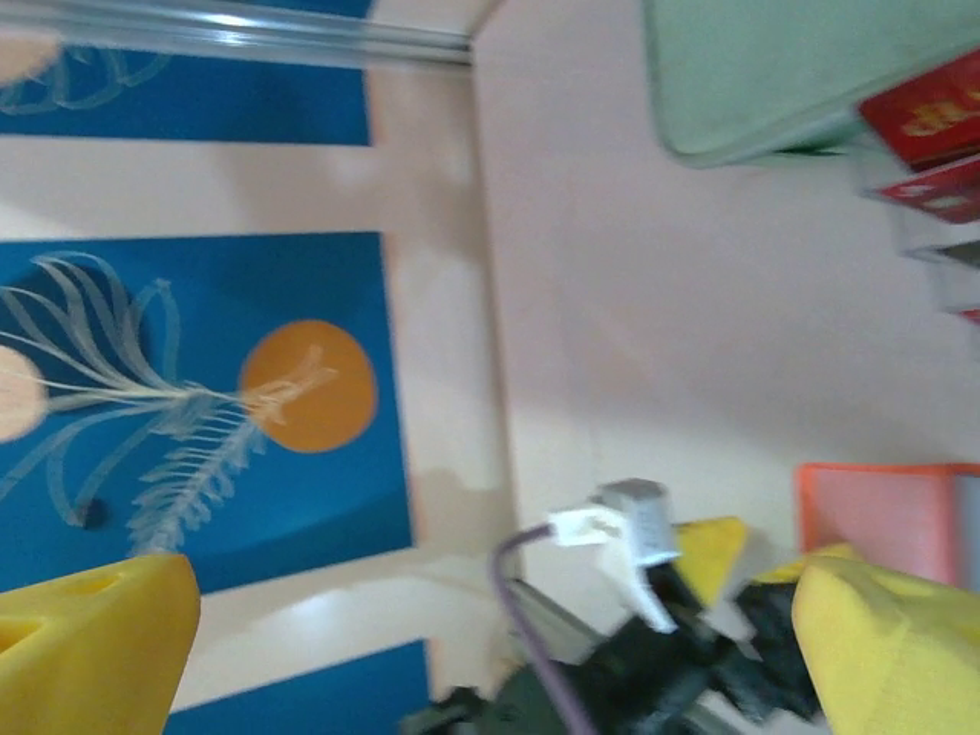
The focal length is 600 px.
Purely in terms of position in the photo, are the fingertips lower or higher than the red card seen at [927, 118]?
lower

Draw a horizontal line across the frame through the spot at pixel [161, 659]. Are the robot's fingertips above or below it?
above

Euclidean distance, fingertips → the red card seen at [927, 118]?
~0.226 m

